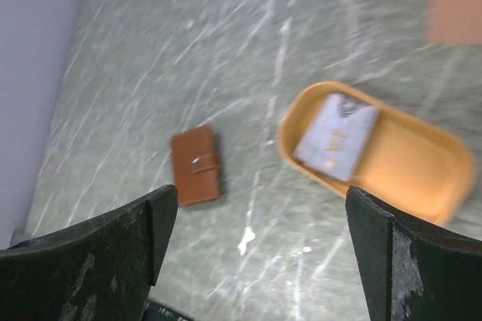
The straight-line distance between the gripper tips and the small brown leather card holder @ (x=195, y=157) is 277mm.
